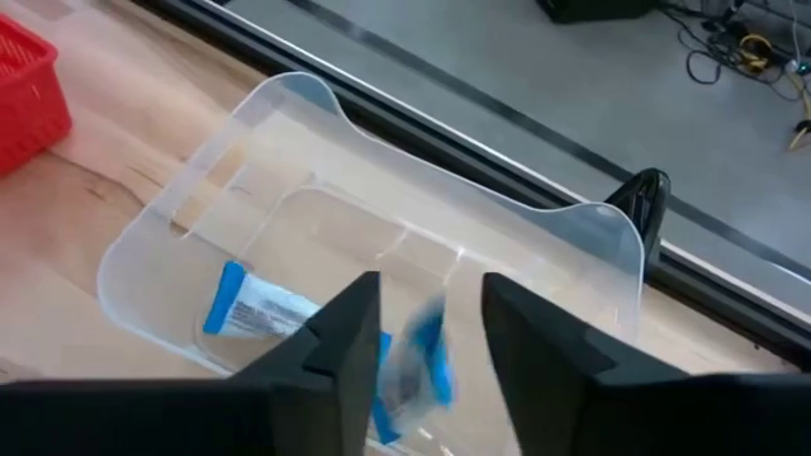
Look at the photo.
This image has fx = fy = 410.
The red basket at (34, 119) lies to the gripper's left.
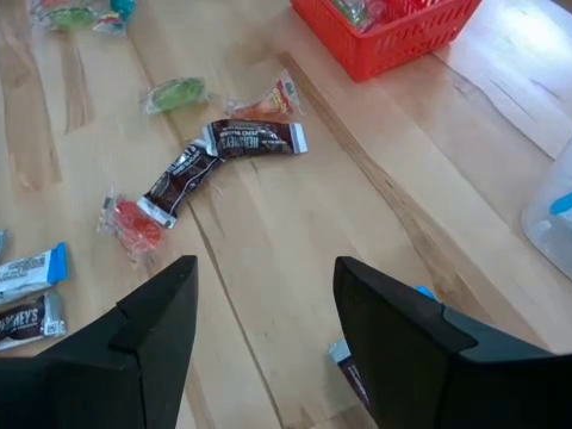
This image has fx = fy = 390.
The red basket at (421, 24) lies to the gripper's right.
